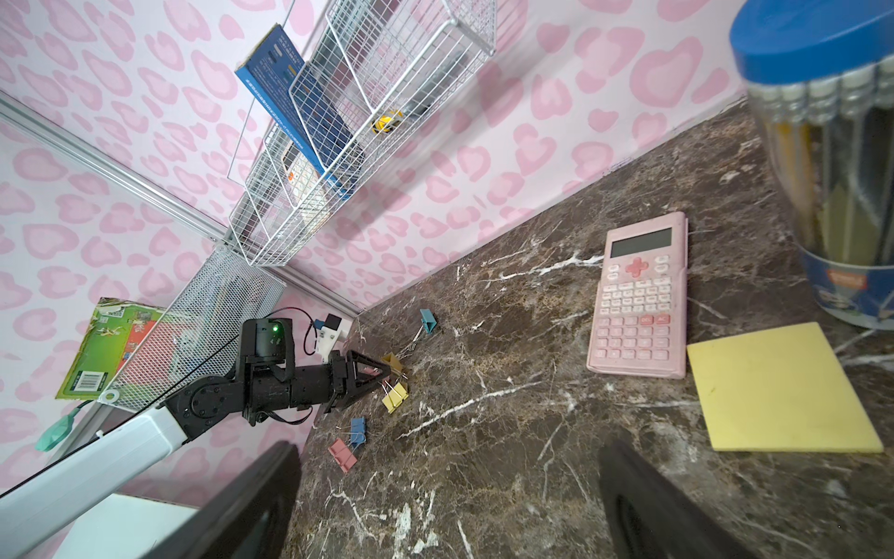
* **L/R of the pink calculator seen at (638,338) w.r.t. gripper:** right
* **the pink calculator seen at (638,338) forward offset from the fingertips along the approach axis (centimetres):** 18
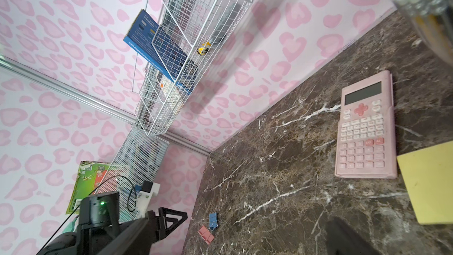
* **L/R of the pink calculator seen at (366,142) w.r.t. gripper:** right
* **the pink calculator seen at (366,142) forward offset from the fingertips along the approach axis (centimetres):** 17
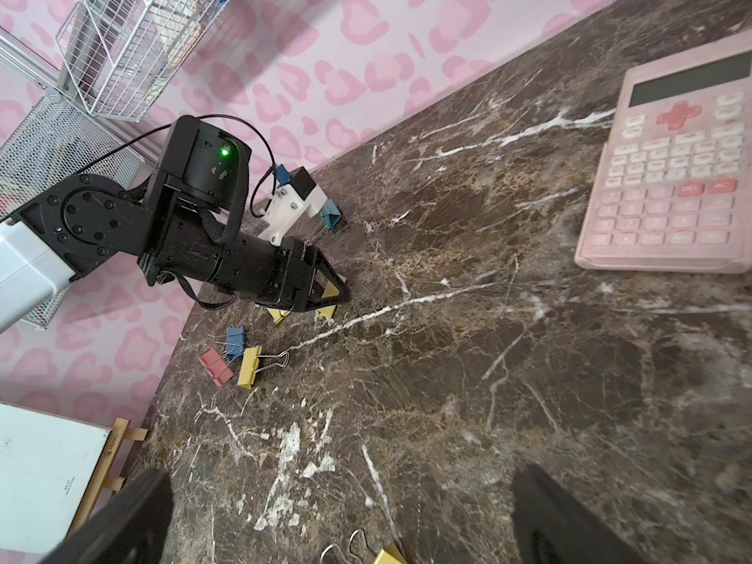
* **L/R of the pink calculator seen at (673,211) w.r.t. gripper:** right
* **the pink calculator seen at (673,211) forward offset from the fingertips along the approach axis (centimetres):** 15
